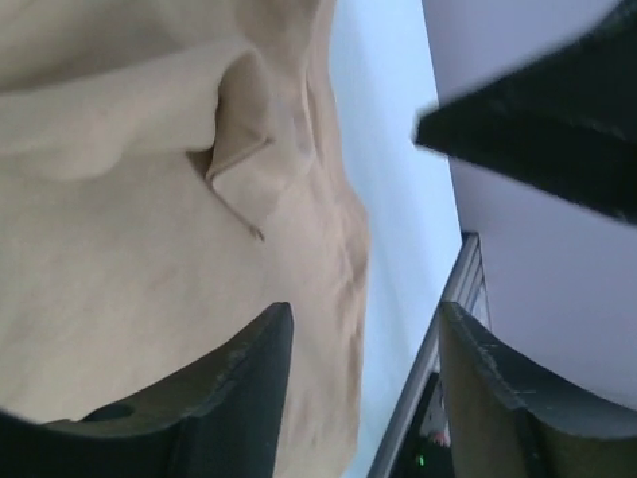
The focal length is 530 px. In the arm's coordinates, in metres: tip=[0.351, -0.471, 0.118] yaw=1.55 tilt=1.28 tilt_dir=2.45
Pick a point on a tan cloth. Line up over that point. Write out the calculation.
Tan cloth: pixel (92, 264)
Spot straight below the gripper: (114, 297)
Offset right in the picture ≈ -0.008 m
Offset up in the picture ≈ 0.013 m
Picture right, in the arm's axes = (cos(yaw), sin(yaw)) = (cos(1.55), sin(1.55)) = (0.021, 1.000)
Picture up, in the arm's axes = (-sin(yaw), cos(yaw)) = (-1.000, 0.021)
Move = offset right × picture right + offset up × picture up = -0.008 × (0.021, 1.000) + 0.013 × (-1.000, 0.021) = (-0.013, -0.008) m
Goal = tip + move = (0.351, -0.471) + (-0.013, -0.008) = (0.338, -0.479) m
Distance to move = √((-0.013)² + (-0.008)²) = 0.015 m
Lined up already (within 0.02 m)? 0.015 < 0.02, so yes
